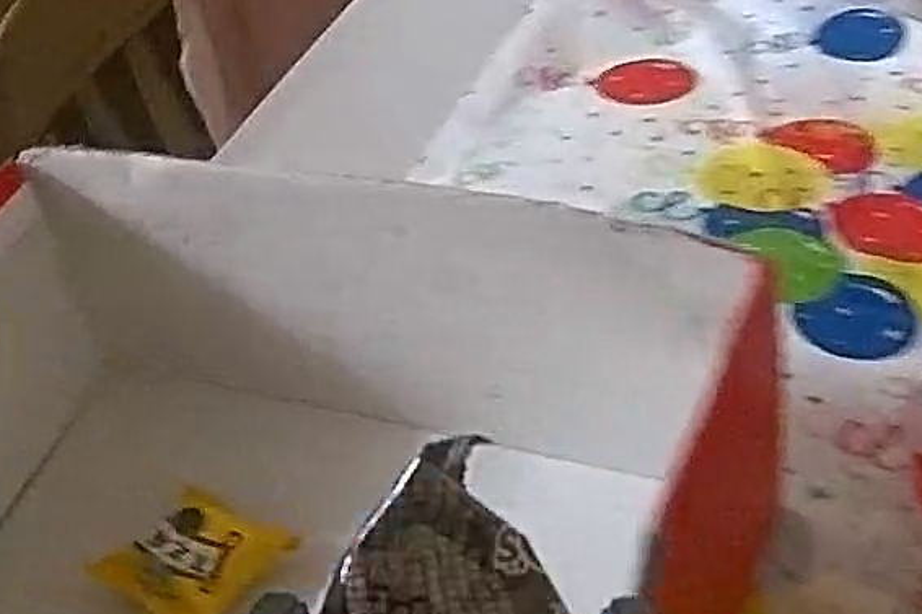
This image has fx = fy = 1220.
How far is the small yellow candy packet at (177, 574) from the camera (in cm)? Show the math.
Real size ≈ 4.7 cm
Edges: (139, 613), (239, 513)
Size in the image = √((239 - 139)² + (613 - 513)²) = 141 px
Depth = focal length · real size / size in the image = 1220 · 4.7 / 141 = 40.7 cm
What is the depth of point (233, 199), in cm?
39.7
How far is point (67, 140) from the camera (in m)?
0.78
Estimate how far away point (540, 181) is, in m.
0.53
